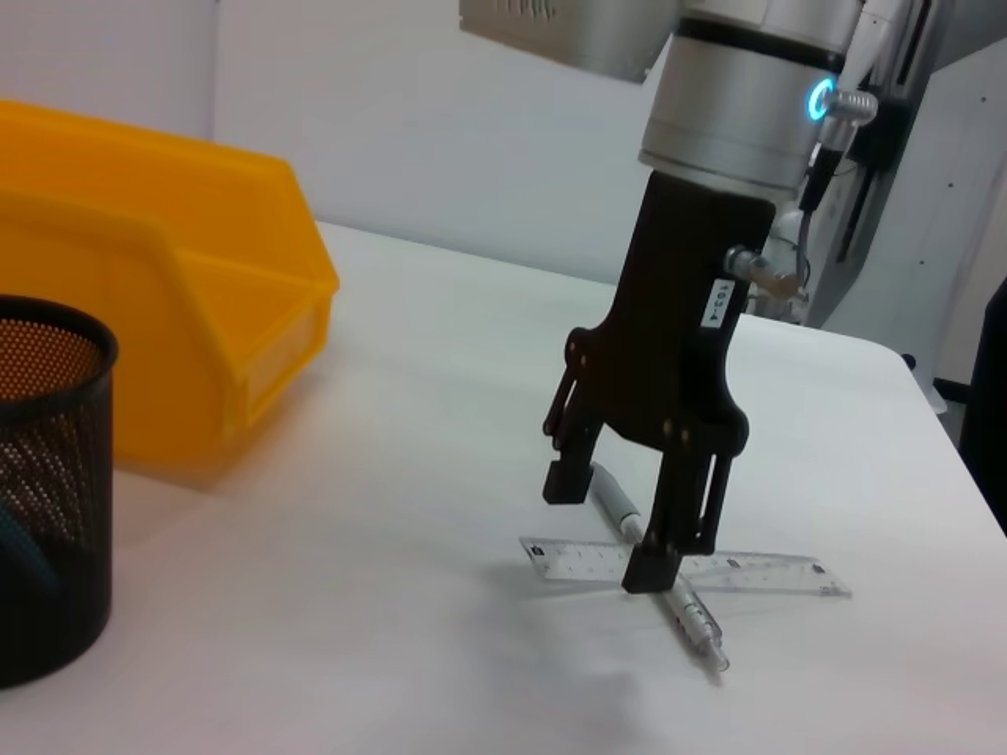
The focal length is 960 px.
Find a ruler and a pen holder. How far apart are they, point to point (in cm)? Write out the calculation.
Ruler: pixel (557, 559), depth ≈ 42.0 cm
Pen holder: pixel (57, 353), depth ≈ 33.2 cm
Difference in the image plane ≈ 19.8 cm
Depth difference = 42.0 − 33.2 = 8.8 cm
Distance = √(difference in the image plane² + depth difference²) = √(19.8² + 8.8²) = 21.7 cm
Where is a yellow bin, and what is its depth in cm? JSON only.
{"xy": [205, 203], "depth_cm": 50.8}
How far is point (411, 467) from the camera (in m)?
0.472
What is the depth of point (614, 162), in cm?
77.1
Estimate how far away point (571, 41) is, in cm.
29.8
